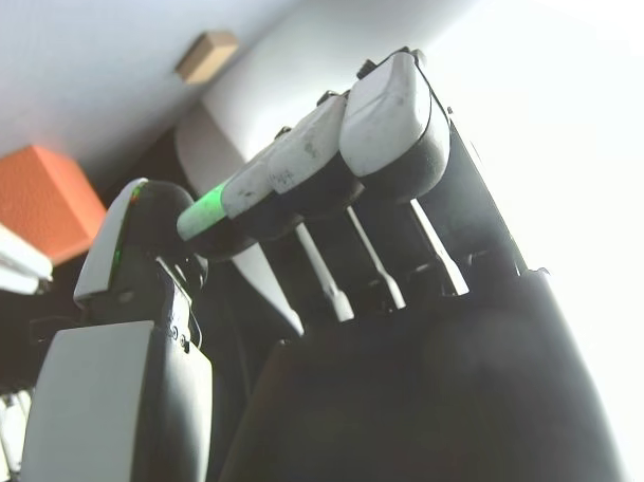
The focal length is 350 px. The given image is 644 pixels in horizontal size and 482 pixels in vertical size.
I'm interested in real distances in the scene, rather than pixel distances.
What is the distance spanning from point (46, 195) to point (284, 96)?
248mm

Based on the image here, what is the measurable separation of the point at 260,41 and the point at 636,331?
0.476 metres

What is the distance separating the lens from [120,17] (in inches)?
9.15

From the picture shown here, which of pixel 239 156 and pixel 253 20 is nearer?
pixel 253 20

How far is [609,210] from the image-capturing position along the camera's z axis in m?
0.295

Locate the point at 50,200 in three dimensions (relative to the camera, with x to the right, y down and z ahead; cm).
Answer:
(-25.7, -3.8, 34.9)

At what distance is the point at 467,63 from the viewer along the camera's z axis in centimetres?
29.0

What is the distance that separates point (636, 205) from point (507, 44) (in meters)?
0.178

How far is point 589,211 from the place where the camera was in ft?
0.996

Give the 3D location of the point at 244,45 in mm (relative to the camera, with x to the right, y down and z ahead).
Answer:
(-75, -190, 356)

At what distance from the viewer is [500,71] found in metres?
0.282

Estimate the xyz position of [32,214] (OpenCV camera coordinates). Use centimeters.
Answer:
(-27.2, -2.5, 34.6)

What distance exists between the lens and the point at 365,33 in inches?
12.40

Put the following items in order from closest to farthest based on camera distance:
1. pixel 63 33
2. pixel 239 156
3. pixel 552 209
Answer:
1. pixel 63 33
2. pixel 552 209
3. pixel 239 156

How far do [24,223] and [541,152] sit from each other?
480mm

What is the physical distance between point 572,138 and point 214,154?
1.292 ft

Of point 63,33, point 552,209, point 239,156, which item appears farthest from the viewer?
point 239,156

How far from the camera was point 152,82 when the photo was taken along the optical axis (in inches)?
13.49

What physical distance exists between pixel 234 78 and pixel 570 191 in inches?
14.08

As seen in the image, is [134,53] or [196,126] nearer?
[134,53]

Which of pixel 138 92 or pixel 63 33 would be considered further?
pixel 138 92

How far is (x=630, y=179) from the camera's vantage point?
27.6cm

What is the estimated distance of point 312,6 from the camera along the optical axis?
12.79 inches
